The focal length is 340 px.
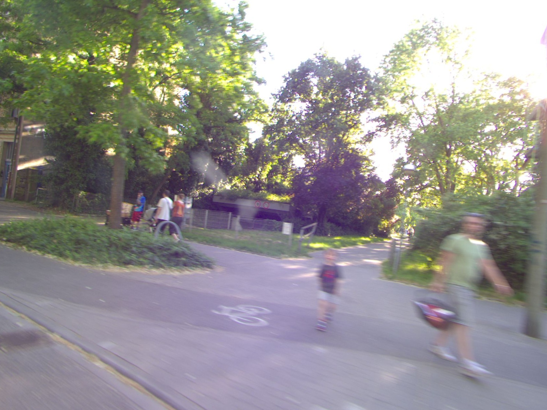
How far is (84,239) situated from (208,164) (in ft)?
60.0

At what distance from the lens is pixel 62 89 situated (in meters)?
8.32

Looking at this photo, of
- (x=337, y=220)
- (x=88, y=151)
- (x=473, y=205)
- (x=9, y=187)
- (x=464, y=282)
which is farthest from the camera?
(x=337, y=220)

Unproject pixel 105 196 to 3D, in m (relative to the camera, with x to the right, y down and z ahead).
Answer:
(-10.26, -0.45, 21.11)

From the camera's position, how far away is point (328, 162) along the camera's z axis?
29453mm

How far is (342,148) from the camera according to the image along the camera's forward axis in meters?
23.9

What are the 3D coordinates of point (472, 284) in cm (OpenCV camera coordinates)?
(245, 94, 401)

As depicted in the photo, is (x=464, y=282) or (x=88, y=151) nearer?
(x=464, y=282)

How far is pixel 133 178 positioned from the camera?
71.9 feet

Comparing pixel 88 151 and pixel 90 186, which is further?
pixel 90 186

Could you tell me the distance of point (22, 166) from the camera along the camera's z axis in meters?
22.0

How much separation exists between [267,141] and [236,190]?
829 centimetres

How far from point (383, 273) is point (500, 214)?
3.73m

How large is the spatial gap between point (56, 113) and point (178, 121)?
8.57 metres

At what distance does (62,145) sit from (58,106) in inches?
323

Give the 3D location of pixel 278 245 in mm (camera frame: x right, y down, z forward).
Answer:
(218, 1627, 14104)

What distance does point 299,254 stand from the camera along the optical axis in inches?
513

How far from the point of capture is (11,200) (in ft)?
71.1

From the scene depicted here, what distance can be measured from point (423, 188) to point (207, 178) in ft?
109

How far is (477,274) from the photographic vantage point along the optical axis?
13.0 feet

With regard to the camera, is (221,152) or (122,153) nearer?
(122,153)

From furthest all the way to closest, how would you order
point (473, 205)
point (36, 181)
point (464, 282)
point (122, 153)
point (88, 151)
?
point (36, 181) > point (88, 151) > point (473, 205) > point (122, 153) > point (464, 282)

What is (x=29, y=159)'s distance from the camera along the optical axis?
2238cm
